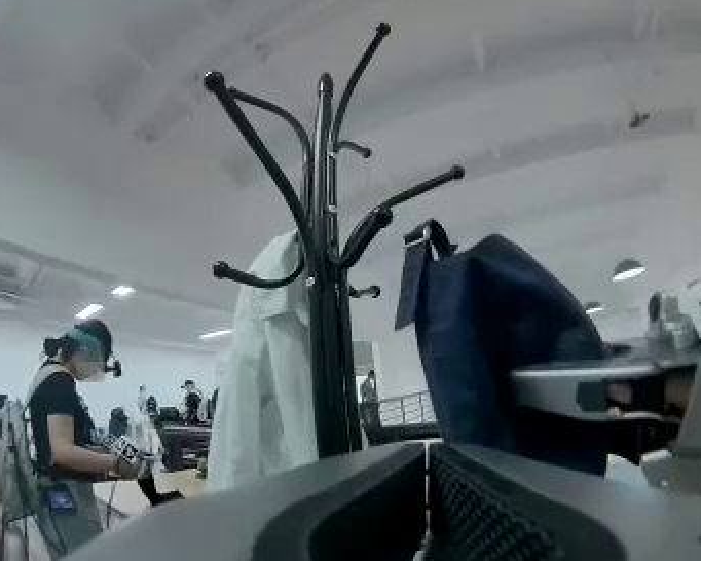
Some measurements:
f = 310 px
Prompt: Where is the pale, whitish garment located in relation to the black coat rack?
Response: The pale garment is hanging on the left side of the black coat rack.

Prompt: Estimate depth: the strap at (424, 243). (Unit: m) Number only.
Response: 0.23

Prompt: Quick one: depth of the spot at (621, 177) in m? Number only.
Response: 2.90

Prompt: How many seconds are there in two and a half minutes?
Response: There are 150 seconds in two and a half minutes.

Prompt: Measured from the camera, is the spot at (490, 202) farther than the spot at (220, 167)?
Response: Yes

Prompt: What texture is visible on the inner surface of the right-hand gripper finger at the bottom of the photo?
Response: The surface has a grid-like texture of small, repeated bumps.

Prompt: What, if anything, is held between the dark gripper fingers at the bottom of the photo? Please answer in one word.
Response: Nothing

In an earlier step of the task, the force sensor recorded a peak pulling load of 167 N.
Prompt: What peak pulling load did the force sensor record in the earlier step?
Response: 167 N

